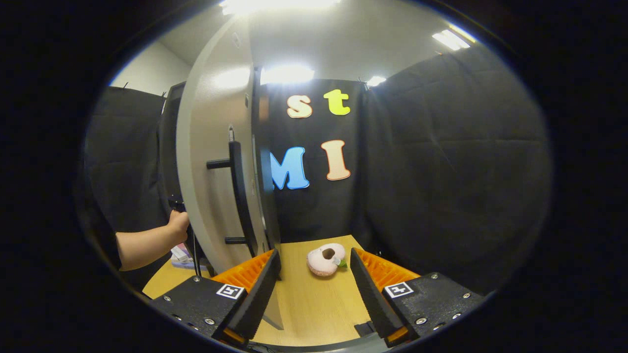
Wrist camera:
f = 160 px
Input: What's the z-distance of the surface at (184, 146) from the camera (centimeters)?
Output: About 9.4 cm.
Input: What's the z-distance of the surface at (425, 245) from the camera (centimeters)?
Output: About 58.5 cm.
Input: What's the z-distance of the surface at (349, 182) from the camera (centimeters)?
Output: About 95.7 cm.
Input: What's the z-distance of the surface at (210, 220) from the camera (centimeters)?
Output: About 12.1 cm.
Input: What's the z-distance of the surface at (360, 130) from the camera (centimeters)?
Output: About 106.3 cm.
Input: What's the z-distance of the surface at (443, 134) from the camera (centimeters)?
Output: About 56.5 cm.
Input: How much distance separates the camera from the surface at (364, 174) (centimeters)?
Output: About 98.7 cm.
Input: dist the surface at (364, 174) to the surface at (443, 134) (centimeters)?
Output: About 57.4 cm.
